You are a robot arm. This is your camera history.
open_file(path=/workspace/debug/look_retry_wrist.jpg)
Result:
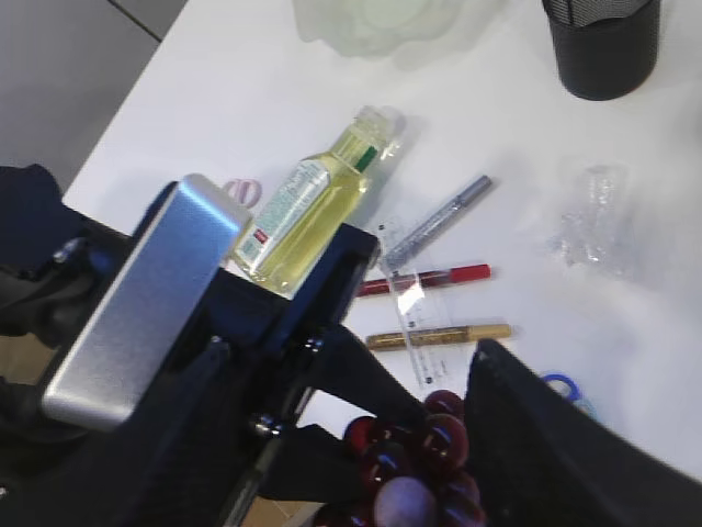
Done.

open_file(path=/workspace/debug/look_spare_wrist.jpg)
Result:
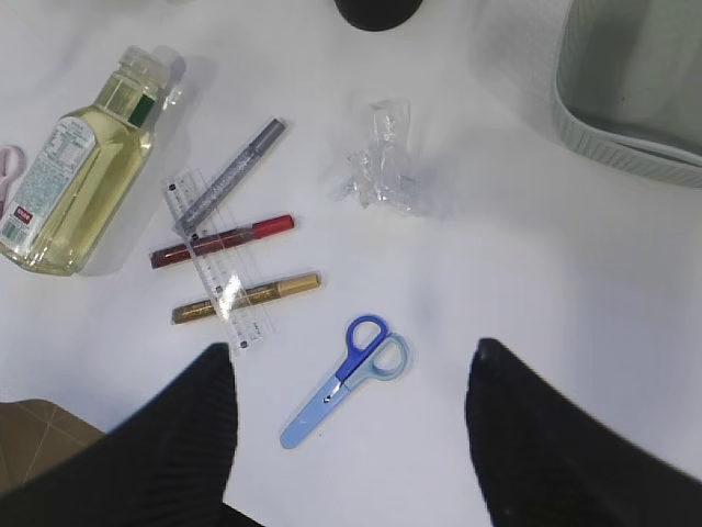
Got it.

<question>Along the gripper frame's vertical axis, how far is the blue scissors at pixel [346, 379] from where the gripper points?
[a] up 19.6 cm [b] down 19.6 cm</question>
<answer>[b] down 19.6 cm</answer>
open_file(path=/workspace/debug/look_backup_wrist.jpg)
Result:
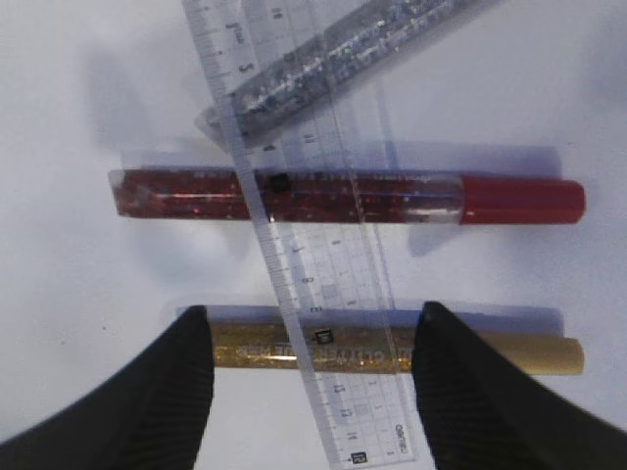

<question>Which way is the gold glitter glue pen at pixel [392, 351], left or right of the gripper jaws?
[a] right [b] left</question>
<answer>[a] right</answer>
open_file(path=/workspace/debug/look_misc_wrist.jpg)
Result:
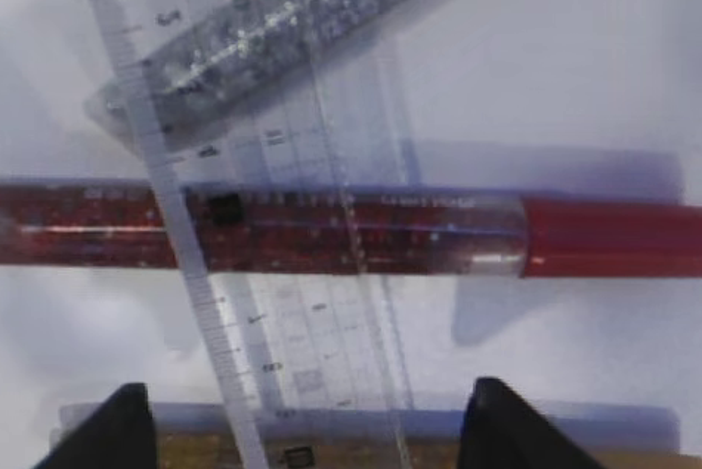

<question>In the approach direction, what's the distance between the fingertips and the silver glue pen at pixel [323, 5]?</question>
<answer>1.4 cm</answer>
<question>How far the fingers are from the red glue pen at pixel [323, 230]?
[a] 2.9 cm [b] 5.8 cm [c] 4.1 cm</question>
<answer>[a] 2.9 cm</answer>
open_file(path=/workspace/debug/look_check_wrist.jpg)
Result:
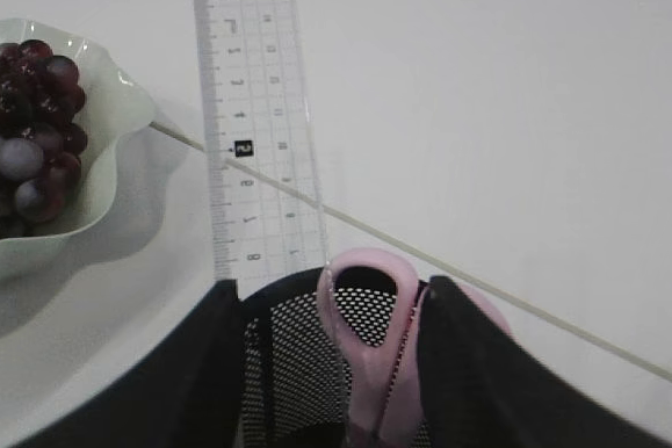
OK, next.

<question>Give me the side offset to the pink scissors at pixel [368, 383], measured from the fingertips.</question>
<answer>right 1.1 cm</answer>
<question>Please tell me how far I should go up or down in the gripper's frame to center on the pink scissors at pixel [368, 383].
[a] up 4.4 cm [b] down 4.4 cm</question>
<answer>[b] down 4.4 cm</answer>
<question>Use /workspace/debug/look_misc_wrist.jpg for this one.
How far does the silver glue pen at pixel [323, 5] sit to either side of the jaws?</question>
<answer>right 0.3 cm</answer>
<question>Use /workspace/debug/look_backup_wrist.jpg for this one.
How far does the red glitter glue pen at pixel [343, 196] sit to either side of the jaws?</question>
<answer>right 1.0 cm</answer>
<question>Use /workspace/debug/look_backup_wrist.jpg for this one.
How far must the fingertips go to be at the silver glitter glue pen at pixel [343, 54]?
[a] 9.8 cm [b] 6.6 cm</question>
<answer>[b] 6.6 cm</answer>
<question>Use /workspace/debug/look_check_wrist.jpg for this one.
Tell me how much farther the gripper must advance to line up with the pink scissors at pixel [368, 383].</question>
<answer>1.9 cm</answer>
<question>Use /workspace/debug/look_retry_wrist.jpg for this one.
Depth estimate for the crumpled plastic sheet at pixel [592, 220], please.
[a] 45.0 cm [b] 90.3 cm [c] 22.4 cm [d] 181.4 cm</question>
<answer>[a] 45.0 cm</answer>
